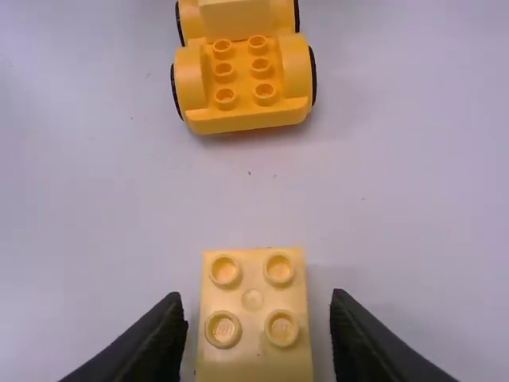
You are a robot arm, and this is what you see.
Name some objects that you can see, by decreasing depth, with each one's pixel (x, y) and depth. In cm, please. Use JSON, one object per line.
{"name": "light yellow toy block", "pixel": [199, 21], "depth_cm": 14.7}
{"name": "yellow toy car", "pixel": [240, 64], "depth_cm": 13.8}
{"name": "light yellow toy block", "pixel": [254, 326], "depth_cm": 8.7}

